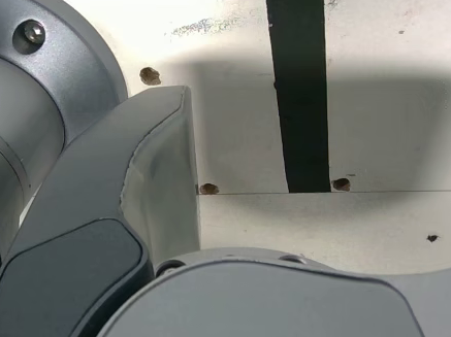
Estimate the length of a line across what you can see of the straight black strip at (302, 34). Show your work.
True span ~ 2.0 cm
Opposite edges: (269, 36), (324, 33)
Span in the image = sqrt((324 - 269)**2 + (36 - 33)**2) = 55 px
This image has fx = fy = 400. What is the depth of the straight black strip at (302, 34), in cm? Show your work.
Depth = focal length * true span / span in the image = 400 * 2.0 / 55 = 14.5 cm
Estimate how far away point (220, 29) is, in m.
0.156
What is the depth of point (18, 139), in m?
0.141
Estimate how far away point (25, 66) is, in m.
0.155
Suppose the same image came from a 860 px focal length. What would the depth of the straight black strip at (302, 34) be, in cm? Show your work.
Depth = focal length * true span / span in the image = 860 * 2.0 / 55 = 31.3 cm
